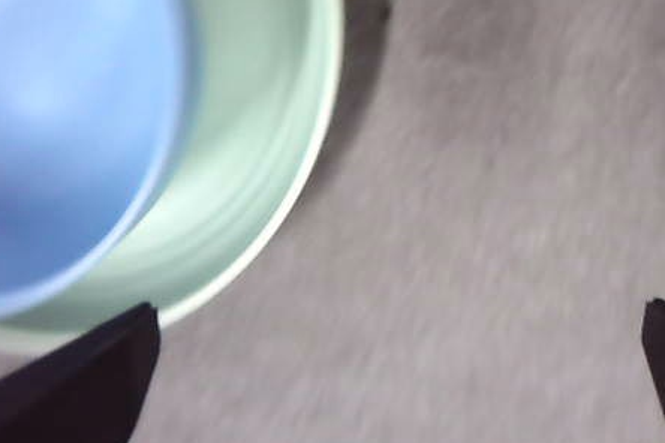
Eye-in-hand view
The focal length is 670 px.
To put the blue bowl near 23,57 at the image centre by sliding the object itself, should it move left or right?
Right

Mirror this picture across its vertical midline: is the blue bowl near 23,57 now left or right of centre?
Right

